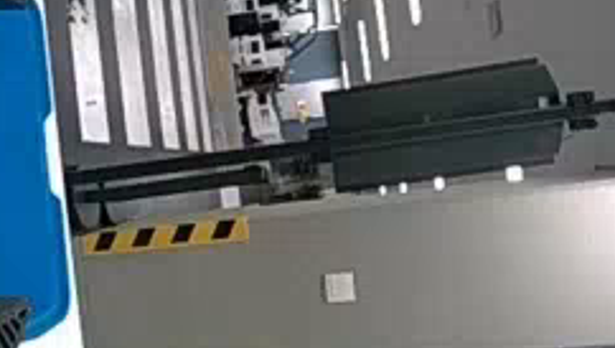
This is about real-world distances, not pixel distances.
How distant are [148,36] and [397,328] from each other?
2894 millimetres

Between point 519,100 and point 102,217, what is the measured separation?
6.709ft

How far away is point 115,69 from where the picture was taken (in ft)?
10.684

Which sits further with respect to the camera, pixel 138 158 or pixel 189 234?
pixel 138 158

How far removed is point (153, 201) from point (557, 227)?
2.496 m

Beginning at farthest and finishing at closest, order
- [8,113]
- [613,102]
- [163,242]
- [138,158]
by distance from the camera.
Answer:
[138,158] → [163,242] → [613,102] → [8,113]

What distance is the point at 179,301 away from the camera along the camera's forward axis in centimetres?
250.1

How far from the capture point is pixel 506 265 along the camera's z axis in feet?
8.258

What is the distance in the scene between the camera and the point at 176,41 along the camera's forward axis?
16.953 ft

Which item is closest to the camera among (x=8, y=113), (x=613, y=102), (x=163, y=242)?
(x=8, y=113)

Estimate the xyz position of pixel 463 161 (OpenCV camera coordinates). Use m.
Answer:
(0.490, -0.043, 1.861)

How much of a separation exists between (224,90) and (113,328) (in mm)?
5568

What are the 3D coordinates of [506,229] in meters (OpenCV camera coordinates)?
(0.836, 0.236, 2.515)

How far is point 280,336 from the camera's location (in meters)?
2.507

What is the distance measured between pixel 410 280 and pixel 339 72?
6.679 metres

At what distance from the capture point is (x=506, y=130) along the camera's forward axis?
1.781 meters

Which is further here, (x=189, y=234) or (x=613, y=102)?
(x=189, y=234)

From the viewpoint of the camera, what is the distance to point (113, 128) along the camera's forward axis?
3107mm

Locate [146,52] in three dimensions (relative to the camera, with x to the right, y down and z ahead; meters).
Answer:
(-1.215, -0.917, 3.988)

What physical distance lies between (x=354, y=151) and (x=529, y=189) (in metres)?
1.129

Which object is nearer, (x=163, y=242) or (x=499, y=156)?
(x=499, y=156)

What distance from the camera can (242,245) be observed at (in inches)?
98.58

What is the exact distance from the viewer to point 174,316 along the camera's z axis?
250.1 centimetres
